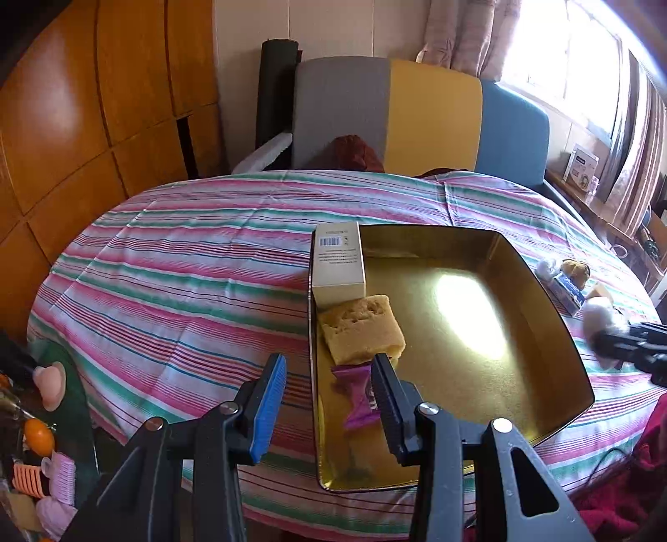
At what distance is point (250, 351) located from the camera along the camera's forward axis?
247mm

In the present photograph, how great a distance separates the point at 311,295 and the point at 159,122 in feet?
3.403

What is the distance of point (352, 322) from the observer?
0.737 feet

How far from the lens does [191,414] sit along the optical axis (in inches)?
7.68

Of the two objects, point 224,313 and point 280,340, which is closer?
point 280,340

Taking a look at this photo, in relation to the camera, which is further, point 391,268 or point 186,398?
point 391,268

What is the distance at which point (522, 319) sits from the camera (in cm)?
26.0

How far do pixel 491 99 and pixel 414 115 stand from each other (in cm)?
35.6

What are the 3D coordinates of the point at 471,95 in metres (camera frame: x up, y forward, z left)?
(0.759, 0.655, -0.555)

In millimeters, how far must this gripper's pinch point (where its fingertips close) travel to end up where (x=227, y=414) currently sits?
68

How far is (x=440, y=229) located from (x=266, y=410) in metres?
0.310

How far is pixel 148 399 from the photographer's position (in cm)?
19.8

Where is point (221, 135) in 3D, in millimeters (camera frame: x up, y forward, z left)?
(855, 1128, 585)

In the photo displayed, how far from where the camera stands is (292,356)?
24.4 centimetres

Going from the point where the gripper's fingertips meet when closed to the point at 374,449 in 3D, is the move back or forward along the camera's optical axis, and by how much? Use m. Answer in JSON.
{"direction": "forward", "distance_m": 0.050}

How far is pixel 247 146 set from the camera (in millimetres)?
1197

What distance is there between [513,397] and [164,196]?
30.29 inches

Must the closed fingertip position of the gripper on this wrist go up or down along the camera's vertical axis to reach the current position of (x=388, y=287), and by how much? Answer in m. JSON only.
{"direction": "up", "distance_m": 0.040}

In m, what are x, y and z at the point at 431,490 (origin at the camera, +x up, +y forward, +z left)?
(-0.046, 0.042, -0.024)

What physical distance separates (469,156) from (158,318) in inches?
43.13

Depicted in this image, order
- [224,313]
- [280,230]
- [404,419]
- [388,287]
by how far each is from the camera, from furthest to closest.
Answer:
[280,230] → [388,287] → [224,313] → [404,419]

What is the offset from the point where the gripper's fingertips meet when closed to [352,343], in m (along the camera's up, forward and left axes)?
(-0.009, 0.081, -0.021)

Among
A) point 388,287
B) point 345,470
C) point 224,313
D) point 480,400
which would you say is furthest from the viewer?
point 388,287

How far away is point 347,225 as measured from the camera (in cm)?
28.7

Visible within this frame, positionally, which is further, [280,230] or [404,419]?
[280,230]

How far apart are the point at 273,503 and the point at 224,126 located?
1.550 m

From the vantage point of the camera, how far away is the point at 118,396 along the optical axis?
7.57 inches
